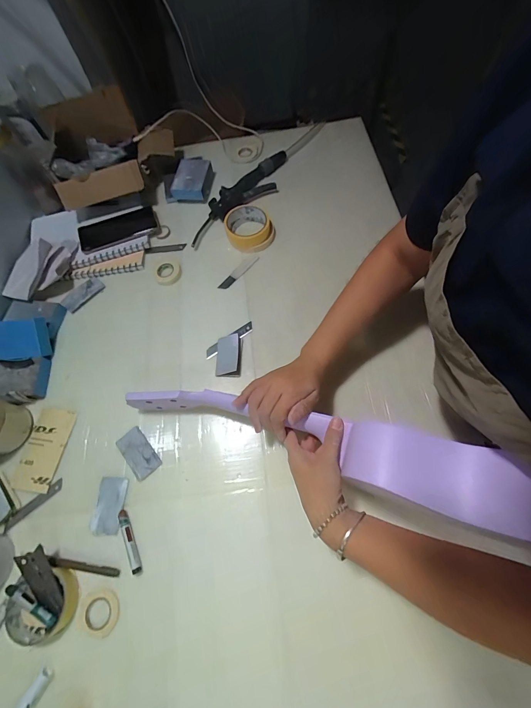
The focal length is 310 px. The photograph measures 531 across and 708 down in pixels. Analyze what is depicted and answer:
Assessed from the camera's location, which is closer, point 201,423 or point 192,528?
point 192,528

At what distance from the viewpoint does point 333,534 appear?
32.2 centimetres

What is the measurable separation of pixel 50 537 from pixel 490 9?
2296 millimetres

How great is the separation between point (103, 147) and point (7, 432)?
1.824 ft

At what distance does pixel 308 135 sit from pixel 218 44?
0.236m

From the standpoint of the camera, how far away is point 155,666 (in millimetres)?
373

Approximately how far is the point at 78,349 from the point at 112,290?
0.134m

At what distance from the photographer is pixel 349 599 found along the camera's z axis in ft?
1.307

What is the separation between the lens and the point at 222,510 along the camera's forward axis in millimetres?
440

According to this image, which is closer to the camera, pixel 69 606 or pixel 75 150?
pixel 69 606

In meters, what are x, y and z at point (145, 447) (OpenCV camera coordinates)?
(-0.188, 0.146, 0.481)

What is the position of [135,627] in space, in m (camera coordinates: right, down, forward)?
(-0.164, 0.347, 0.389)

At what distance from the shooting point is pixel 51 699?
366 millimetres

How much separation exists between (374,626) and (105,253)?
75.8 centimetres

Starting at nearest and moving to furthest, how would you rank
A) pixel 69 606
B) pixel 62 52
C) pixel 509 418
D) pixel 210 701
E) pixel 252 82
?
pixel 509 418 < pixel 210 701 < pixel 69 606 < pixel 62 52 < pixel 252 82

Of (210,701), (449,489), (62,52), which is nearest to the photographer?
(449,489)

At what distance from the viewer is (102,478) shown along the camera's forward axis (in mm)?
468

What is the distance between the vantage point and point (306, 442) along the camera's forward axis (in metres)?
0.413

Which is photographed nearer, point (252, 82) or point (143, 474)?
point (143, 474)

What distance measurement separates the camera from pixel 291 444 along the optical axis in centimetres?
40.0

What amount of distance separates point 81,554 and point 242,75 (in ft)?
3.229

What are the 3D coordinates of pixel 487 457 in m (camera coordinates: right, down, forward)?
(0.205, 0.096, 0.283)

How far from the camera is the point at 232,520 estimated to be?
435mm
